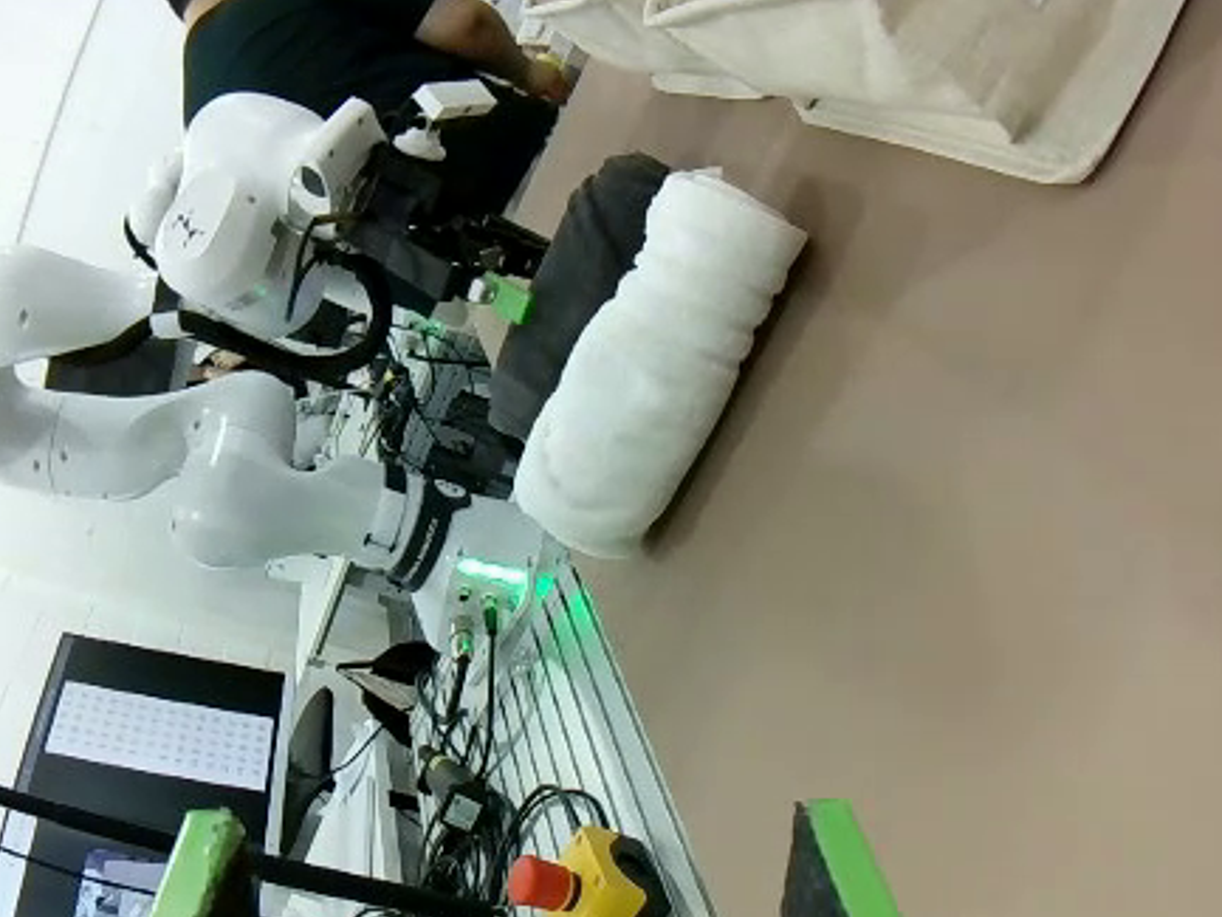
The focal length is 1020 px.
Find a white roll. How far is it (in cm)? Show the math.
Location: (627, 421)
Endpoints: (563, 539), (746, 196)
Size in the image = √((746 − 563)² + (539 − 196)²) = 389 px
True size ≈ 20.6 cm
Distance = focal length × true size ÷ size in the image = 1020 × 20.6 ÷ 389 = 54.0 cm
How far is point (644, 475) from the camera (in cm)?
52.9
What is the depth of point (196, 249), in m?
0.682
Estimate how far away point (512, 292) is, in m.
0.737
